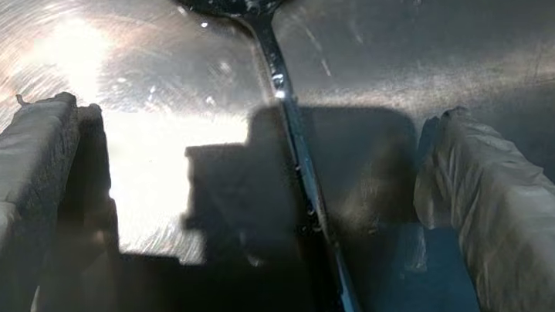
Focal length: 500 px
**Question:** Identify the one closer to the camera: the spot at column 273, row 256 or the spot at column 68, row 139.
**Answer:** spot at column 68, row 139

**Question:** Identify the one closer to the camera: the spot at column 386, row 24 or the spot at column 6, row 48.
**Answer:** spot at column 6, row 48

**Question:** Using depth, how far is the spot at column 386, row 24 from the spot at column 273, row 256 in cm? Digits only.
**Answer:** 8.0

**Question:** Find the depth of the spot at column 416, row 149. Use cm. Digits only.
**Answer:** 15.9

**Question:** Distance, the spot at column 213, row 181 to the spot at column 343, row 150 in cm? Digits only.
**Answer:** 4.1

